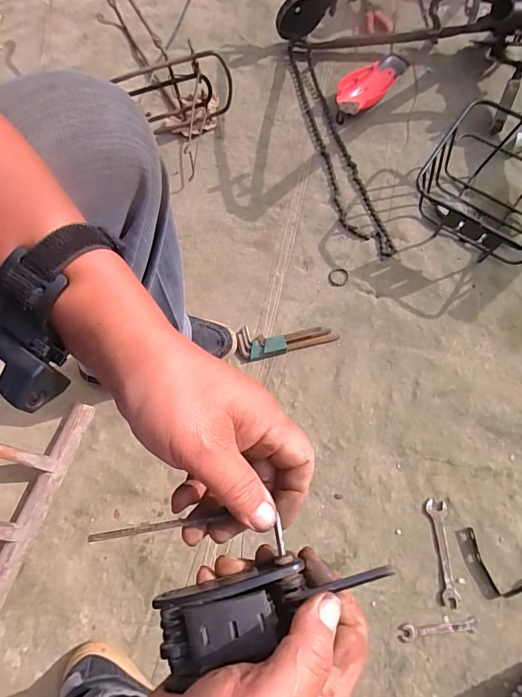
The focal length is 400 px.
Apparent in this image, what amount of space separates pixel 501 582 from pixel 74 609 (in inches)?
25.92

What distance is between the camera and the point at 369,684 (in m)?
0.583

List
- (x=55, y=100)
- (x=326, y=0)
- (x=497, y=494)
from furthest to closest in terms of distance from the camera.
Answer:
(x=326, y=0)
(x=497, y=494)
(x=55, y=100)

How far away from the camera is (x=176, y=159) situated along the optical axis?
82.5cm

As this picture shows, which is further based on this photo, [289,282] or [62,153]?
[289,282]

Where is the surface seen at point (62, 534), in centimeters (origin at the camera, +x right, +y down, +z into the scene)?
(-32.0, 29.9, 64.9)

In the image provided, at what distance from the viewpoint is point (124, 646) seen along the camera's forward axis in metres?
0.605

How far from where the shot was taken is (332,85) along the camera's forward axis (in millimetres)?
811

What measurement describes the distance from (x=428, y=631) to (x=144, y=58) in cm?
124.3

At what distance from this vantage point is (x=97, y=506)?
2.177 feet

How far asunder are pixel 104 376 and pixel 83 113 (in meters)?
0.200

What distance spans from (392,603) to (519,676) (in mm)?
193

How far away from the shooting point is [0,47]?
0.927 m

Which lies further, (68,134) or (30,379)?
(68,134)

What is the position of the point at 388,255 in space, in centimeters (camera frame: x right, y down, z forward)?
(23.7, -17.3, 75.2)

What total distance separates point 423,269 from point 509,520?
0.441 m

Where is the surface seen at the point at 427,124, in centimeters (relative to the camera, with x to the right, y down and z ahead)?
(33.0, -44.4, 79.9)

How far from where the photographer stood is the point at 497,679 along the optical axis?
1.912 ft

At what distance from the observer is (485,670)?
585 mm

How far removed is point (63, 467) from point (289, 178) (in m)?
0.671

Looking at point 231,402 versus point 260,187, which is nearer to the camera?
point 231,402

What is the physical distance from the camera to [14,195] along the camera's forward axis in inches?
8.92

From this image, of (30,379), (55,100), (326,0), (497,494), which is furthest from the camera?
(326,0)
